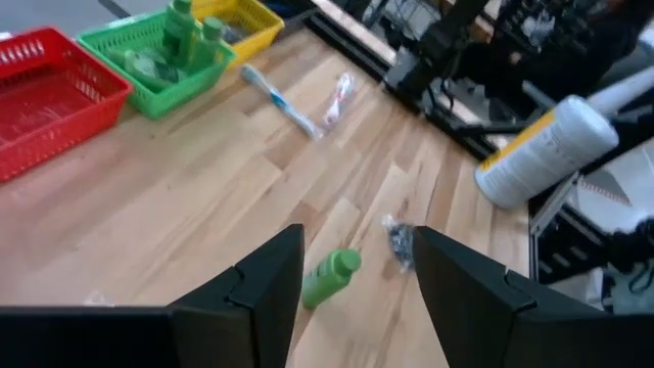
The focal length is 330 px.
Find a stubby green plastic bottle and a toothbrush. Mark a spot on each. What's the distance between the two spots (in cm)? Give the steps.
Stubby green plastic bottle: at (207, 45), depth ≈ 42.8 cm
Toothbrush: at (250, 75), depth ≈ 53.0 cm
Offset across the image ≈ 3.2 cm
Depth offset = 53.0 - 42.8 = 10.2 cm
Straight-line distance = √(offset across the image² + depth offset²) = √(3.2² + 10.2²) = 10.7 cm
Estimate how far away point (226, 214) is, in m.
0.386
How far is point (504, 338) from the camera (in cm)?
6.0
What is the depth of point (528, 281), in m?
0.068
